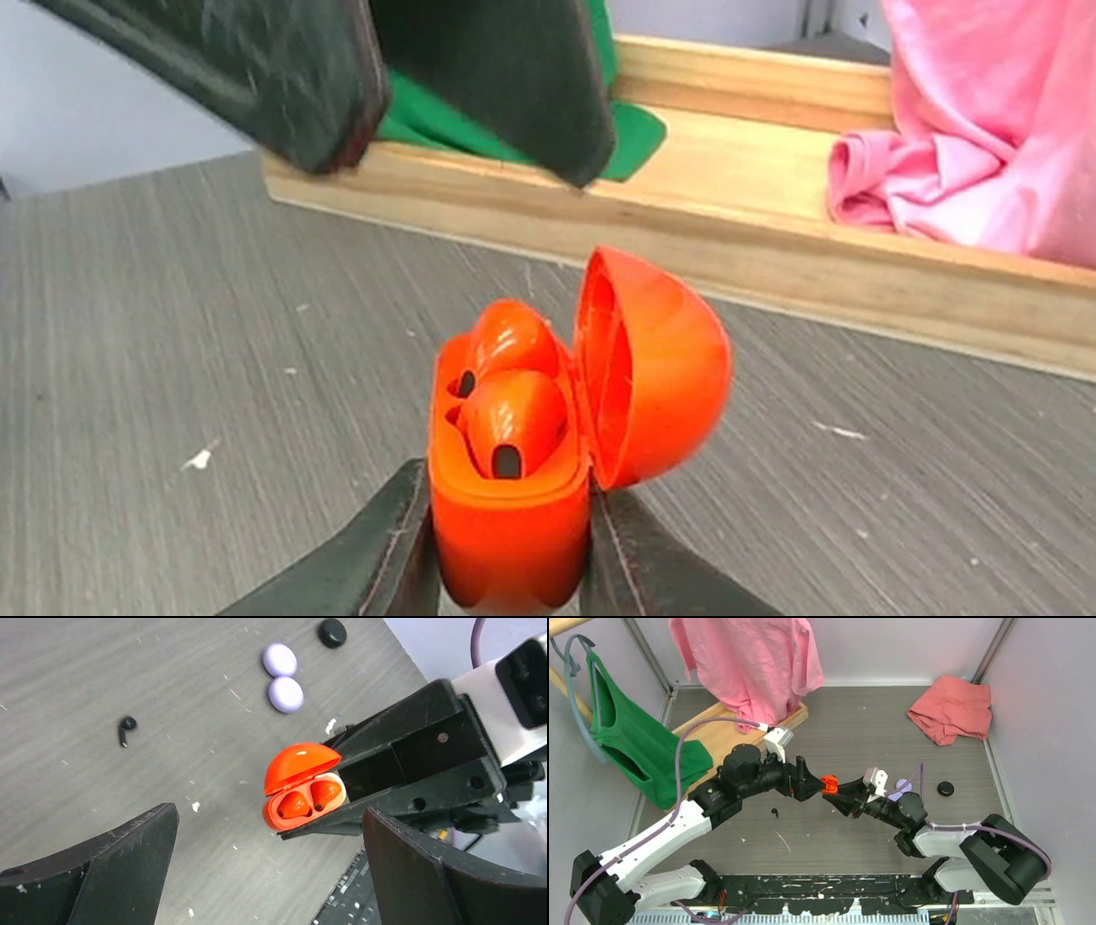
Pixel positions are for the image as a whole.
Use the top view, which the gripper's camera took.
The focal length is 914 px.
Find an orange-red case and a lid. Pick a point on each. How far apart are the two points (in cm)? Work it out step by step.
Orange-red case: at (506, 555), depth ≈ 11.0 cm
Lid: at (657, 366), depth ≈ 10.7 cm
Difference in the image plane ≈ 2.9 cm
Depth difference = 11.0 - 10.7 = 0.3 cm
Total distance = √(difference in the image plane² + depth difference²) = √(2.9² + 0.3²) = 2.9 cm
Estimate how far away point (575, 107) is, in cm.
18.3
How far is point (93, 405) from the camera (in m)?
0.449
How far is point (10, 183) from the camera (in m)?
0.681
